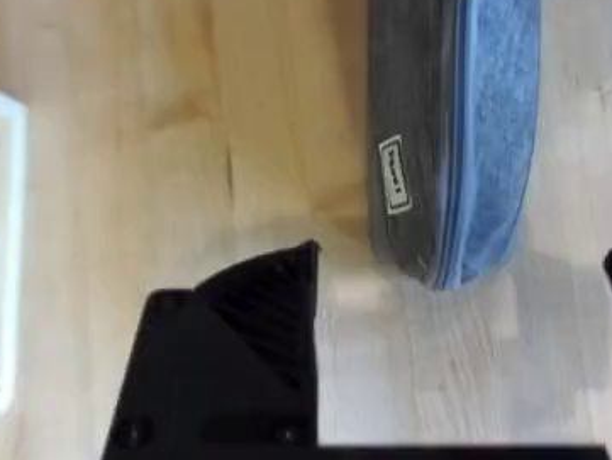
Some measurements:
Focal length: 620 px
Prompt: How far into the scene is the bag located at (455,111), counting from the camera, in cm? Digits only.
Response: 23.7

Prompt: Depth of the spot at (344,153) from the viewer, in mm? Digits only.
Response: 352

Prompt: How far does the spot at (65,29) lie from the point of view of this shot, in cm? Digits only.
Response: 38.3

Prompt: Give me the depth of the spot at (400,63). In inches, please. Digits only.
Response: 10.7

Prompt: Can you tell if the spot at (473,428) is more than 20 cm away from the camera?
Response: Yes.

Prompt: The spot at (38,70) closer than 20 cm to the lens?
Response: No.

